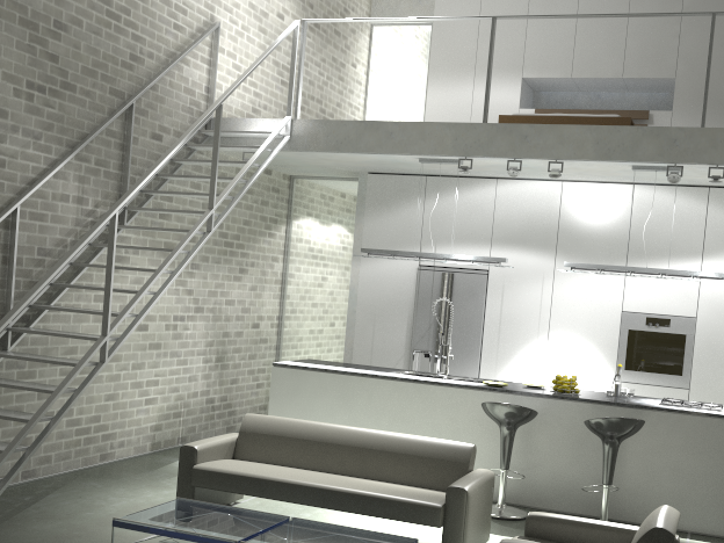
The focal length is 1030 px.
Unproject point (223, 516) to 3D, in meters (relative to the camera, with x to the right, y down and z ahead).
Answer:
(-0.86, 1.52, 6.26)

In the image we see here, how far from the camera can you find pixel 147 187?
30.6 ft

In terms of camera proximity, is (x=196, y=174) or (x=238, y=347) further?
(x=238, y=347)

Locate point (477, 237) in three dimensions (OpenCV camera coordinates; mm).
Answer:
(1205, -353, 10858)

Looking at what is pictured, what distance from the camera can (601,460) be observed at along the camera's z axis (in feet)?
27.8

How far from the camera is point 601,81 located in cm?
1283

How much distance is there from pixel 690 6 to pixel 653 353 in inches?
178

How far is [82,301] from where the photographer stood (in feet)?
27.8

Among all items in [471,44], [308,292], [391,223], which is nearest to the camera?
[391,223]

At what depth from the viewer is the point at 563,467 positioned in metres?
8.58

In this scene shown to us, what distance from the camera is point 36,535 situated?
6393 mm

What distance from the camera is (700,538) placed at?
26.5 feet

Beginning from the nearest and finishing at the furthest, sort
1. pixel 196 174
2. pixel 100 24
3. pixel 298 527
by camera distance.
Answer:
pixel 298 527, pixel 100 24, pixel 196 174

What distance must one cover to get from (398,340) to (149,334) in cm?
286

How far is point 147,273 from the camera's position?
30.9 ft

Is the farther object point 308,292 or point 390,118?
point 390,118

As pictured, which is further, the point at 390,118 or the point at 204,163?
the point at 390,118

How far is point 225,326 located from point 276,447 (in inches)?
141

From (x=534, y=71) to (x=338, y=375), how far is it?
17.9ft

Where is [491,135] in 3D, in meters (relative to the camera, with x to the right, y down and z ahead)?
(1.15, -1.21, 9.32)

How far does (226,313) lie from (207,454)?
3823 millimetres

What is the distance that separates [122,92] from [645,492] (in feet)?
18.1

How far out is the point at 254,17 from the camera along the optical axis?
11119mm
